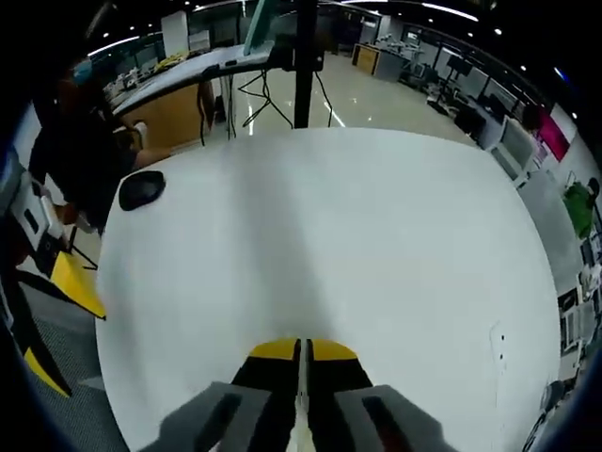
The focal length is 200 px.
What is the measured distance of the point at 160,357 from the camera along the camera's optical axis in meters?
0.151

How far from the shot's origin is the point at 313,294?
0.662 ft

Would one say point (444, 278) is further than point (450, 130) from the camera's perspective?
No

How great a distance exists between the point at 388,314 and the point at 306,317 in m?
0.093

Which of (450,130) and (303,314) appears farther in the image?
(450,130)

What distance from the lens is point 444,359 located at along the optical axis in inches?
6.64

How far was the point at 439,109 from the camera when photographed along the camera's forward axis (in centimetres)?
248.0

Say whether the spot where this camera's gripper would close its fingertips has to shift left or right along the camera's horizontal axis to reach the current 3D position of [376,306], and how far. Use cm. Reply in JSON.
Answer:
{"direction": "right", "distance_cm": 7.1}

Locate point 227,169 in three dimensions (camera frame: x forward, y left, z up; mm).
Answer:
(277, 115, 112)

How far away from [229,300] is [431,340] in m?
0.241

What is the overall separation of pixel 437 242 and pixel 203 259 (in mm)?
318

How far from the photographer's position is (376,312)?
7.73 inches

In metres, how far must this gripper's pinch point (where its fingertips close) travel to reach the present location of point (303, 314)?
0.067

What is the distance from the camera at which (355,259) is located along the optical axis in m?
0.223

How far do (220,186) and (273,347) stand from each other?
238mm

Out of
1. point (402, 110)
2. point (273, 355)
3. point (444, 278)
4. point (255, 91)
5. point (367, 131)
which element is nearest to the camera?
point (273, 355)

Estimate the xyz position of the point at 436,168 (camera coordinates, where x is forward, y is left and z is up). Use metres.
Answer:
(0.330, -0.289, 0.158)

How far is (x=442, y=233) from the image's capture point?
25.2cm

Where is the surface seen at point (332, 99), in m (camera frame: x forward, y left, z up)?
(1.975, -0.383, 1.770)

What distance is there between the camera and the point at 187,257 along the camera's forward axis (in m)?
0.209

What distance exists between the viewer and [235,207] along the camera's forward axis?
0.244m

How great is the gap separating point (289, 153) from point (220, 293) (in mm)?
233

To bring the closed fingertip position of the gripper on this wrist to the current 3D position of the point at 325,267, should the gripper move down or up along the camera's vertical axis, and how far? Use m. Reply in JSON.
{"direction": "up", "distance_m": 0.026}

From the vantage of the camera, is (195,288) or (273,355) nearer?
(273,355)

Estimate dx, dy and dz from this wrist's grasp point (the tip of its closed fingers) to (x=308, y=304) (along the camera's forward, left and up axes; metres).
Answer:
(0.069, 0.004, -0.009)

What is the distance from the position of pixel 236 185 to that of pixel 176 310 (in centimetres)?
18.4

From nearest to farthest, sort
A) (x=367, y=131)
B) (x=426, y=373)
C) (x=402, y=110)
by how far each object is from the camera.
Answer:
(x=426, y=373) → (x=367, y=131) → (x=402, y=110)
